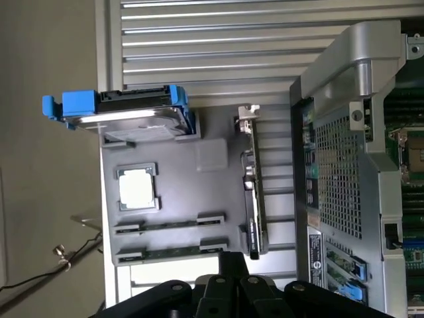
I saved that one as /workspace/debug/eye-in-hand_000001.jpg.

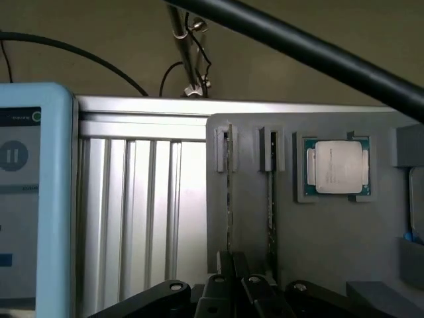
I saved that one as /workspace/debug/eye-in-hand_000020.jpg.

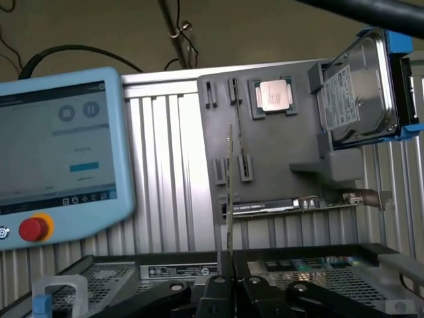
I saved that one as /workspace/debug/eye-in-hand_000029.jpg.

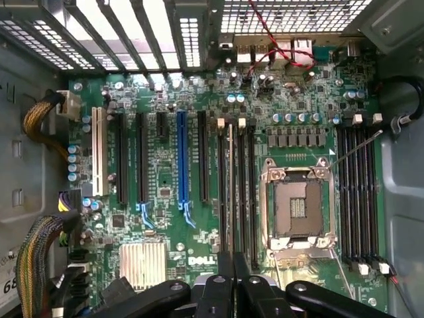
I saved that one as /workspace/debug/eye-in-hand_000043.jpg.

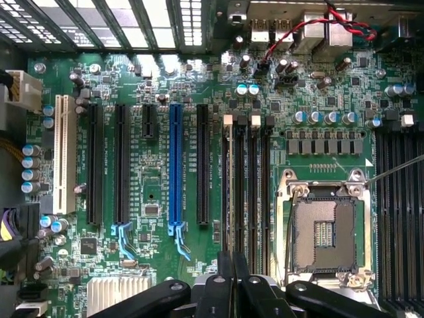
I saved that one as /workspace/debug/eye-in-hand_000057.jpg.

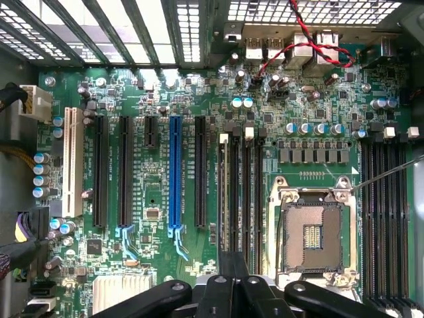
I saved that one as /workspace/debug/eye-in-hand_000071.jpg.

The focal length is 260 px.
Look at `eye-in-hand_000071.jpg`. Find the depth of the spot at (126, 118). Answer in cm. approximately 21.0 cm
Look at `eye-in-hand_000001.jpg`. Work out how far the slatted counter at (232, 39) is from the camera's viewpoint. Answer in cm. approximately 37.7 cm
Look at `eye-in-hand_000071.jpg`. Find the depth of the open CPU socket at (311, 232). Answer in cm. approximately 22.1 cm
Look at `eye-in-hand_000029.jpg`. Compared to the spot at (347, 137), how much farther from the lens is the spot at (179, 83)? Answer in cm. approximately 8.4 cm
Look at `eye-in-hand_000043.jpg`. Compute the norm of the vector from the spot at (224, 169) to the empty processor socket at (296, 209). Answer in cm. approximately 8.4 cm
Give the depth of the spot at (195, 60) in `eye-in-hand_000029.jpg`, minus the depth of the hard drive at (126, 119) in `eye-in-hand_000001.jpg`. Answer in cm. 104.2 cm
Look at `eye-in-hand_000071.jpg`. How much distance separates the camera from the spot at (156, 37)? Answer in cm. approximately 17.4 cm
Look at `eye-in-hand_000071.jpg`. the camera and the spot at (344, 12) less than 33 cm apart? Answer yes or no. yes
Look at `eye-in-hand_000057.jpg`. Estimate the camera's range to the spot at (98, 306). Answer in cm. approximately 19.2 cm
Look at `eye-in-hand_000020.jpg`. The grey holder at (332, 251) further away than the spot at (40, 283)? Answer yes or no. yes
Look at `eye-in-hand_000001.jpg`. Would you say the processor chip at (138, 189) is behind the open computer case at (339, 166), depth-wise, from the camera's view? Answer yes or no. yes
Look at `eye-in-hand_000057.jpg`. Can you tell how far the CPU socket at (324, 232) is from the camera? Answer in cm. approximately 20.4 cm
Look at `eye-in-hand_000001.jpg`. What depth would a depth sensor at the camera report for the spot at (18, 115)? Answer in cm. approximately 126.5 cm
